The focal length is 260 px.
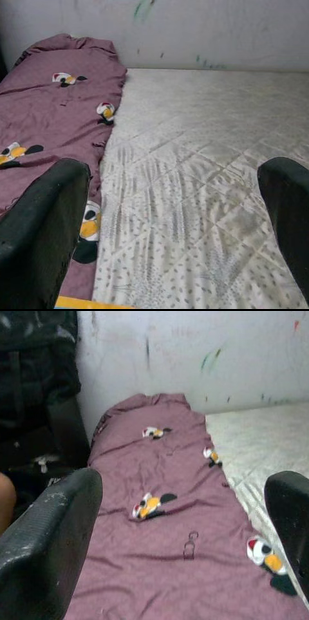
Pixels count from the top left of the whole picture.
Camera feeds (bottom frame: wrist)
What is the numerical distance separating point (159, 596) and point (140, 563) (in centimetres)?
9.0

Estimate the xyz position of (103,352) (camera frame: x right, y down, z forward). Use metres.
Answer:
(-0.238, -0.527, 1.234)

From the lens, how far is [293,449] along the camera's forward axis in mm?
912

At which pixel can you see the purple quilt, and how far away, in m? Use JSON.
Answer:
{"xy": [161, 530], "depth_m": 0.620}

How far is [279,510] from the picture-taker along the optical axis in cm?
9.0

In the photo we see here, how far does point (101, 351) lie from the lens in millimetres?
1232

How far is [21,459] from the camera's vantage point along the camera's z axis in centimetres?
106.9

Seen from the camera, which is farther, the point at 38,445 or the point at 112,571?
the point at 38,445

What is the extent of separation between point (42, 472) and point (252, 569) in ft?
2.978

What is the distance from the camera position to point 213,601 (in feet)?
1.432

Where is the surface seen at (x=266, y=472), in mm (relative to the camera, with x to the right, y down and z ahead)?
(351, 23, 803)

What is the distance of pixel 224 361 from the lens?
4.148 feet

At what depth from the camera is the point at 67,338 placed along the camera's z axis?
1.009 m

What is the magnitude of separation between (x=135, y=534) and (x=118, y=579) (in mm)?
134

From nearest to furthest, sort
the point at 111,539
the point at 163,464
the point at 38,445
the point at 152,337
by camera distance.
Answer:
the point at 111,539 < the point at 163,464 < the point at 38,445 < the point at 152,337

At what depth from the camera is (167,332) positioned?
120.4 cm

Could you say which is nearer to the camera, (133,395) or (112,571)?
(112,571)

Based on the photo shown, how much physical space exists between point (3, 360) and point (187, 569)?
0.876 m
